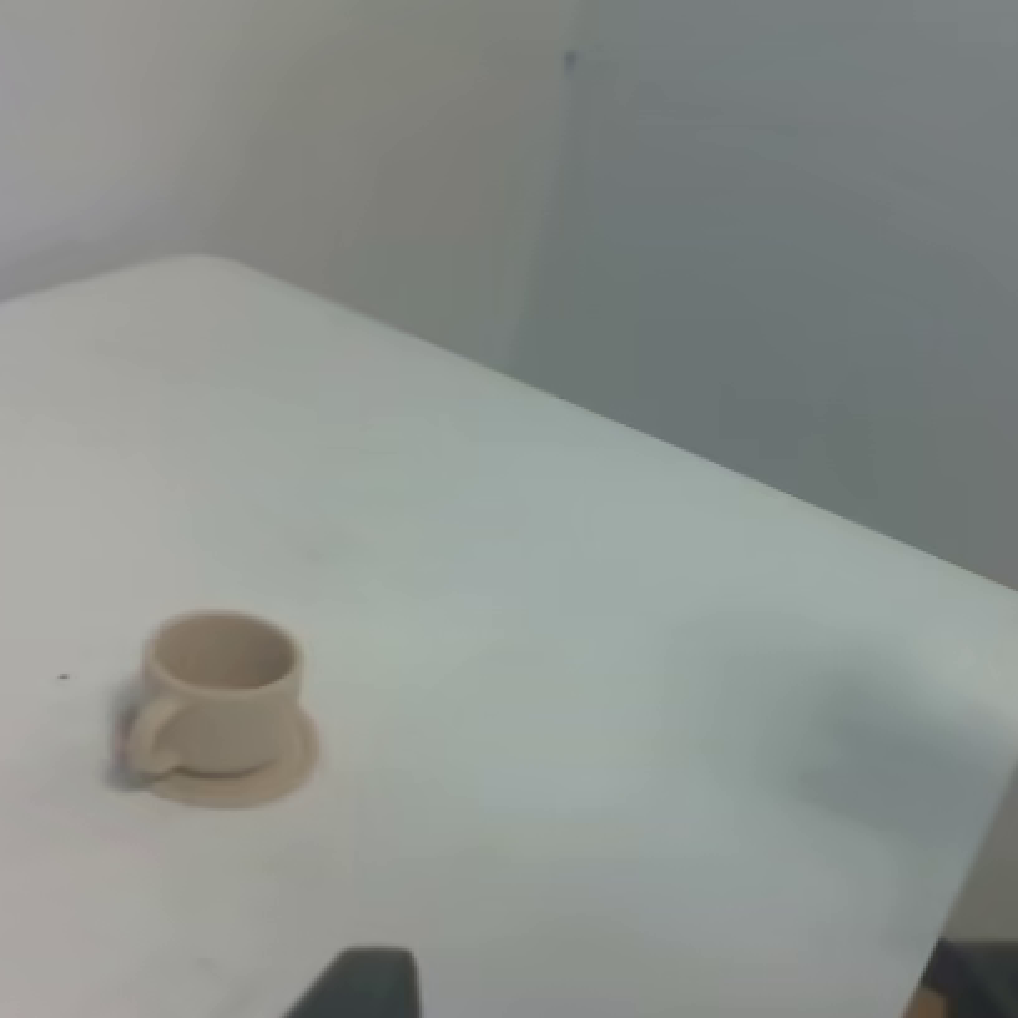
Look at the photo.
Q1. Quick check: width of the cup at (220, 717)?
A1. 49 mm

